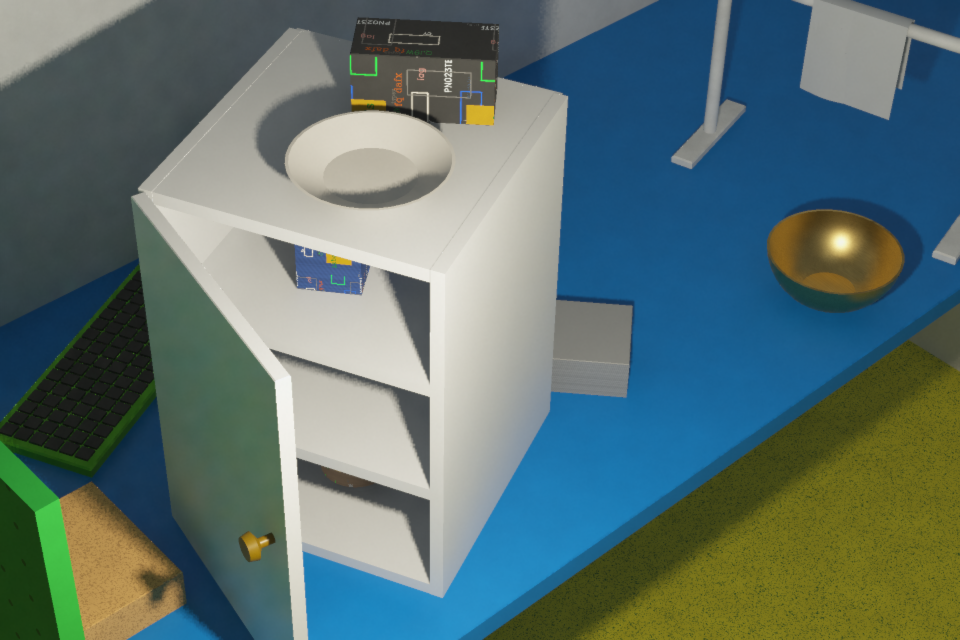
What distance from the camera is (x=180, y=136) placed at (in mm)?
2230

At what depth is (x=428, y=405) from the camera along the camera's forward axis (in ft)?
6.159

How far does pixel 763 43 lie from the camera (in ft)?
8.794

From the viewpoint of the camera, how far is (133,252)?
2.273 meters

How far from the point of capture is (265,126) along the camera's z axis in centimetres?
177.0

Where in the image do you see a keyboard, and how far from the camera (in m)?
(89,389), 2.084 m

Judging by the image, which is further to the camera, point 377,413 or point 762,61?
point 762,61

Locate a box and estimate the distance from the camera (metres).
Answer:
(591, 348), 2.096 metres

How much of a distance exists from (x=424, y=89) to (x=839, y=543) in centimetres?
141.4

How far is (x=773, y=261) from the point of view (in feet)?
7.218

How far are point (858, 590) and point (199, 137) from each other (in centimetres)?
147.9

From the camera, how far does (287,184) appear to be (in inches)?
66.98

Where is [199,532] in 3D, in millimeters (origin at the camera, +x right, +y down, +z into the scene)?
(-282, 214, 1879)

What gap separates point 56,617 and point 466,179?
56.6 centimetres

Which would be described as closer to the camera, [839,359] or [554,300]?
[554,300]

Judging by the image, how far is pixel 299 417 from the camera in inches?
73.26

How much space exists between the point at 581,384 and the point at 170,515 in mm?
480

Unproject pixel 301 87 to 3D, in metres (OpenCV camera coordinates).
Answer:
(-0.174, -0.226, 1.821)

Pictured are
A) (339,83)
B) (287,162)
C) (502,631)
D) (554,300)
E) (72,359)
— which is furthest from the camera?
(502,631)
